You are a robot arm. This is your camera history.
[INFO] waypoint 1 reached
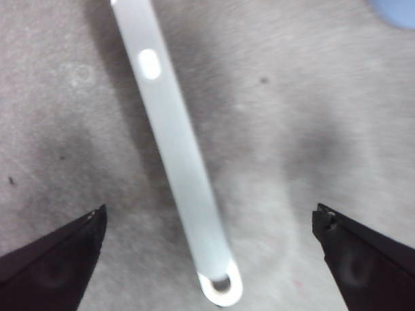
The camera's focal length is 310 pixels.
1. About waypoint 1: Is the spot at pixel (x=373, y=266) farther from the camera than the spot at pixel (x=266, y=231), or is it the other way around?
spot at pixel (x=266, y=231)
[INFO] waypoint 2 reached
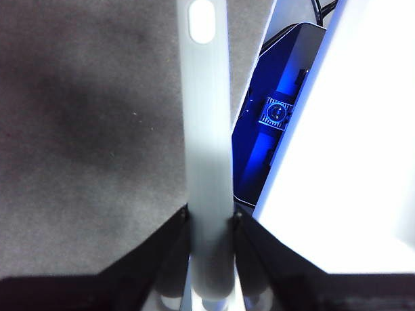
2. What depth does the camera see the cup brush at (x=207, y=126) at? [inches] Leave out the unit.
4.4
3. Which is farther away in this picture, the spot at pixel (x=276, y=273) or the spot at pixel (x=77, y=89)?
spot at pixel (x=77, y=89)
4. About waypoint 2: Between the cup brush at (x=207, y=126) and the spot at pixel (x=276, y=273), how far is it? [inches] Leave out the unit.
2.2
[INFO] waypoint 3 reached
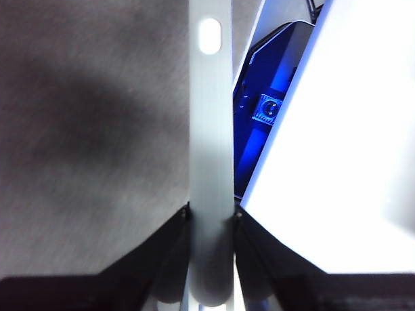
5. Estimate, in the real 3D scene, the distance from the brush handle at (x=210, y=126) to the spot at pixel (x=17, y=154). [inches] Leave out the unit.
6.8
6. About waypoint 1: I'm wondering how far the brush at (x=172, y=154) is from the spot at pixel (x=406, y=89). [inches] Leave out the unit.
5.5
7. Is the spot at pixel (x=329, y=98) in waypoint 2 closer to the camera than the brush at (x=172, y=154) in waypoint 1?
no
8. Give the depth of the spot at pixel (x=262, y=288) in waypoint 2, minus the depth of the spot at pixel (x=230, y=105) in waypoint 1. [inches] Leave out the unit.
-3.4
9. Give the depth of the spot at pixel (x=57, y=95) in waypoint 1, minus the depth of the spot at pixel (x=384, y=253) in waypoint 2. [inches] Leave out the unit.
-2.3
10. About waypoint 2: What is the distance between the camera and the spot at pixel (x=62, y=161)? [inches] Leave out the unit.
8.7
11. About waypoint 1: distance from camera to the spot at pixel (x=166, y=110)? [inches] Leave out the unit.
6.1
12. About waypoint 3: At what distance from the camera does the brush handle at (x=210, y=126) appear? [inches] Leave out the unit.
4.5
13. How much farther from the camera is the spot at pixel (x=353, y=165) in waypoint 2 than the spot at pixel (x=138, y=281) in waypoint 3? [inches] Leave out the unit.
6.1
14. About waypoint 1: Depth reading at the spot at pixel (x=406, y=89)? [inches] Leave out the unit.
7.0
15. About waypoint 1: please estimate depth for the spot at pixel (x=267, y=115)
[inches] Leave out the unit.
6.8
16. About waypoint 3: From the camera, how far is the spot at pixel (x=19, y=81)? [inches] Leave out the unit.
8.5
